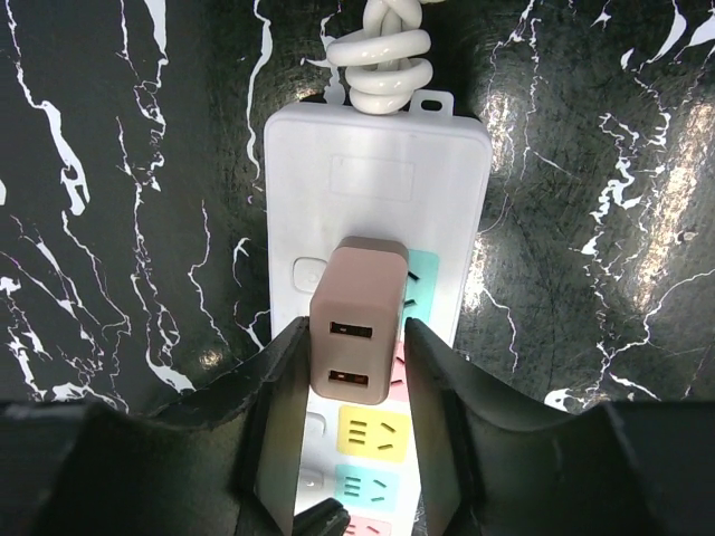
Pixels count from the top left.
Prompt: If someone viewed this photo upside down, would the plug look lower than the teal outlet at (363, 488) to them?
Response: Yes.

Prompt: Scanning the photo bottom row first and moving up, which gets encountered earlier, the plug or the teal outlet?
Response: The teal outlet.

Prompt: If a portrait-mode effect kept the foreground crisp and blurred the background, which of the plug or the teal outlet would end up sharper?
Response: The plug.

